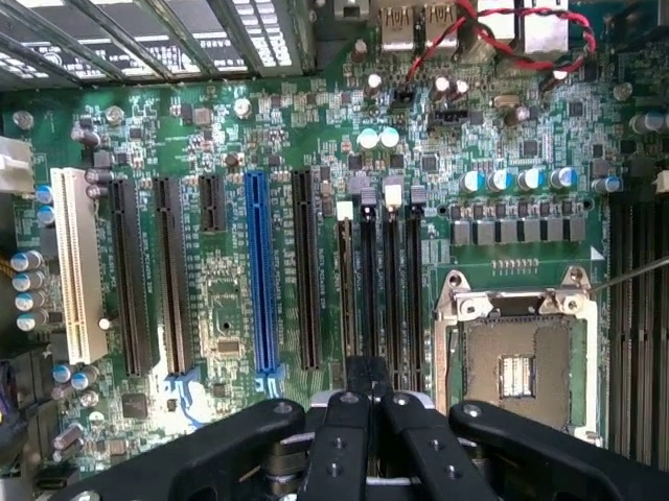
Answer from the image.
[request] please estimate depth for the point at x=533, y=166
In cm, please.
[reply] Approx. 18.6 centimetres
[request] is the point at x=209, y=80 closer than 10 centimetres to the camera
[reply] Nope
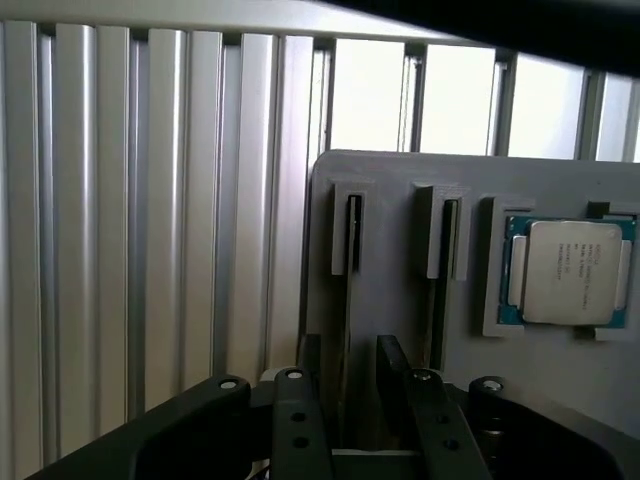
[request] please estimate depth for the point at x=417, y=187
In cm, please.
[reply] Approx. 16.9 centimetres
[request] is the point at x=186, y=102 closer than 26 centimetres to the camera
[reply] Yep
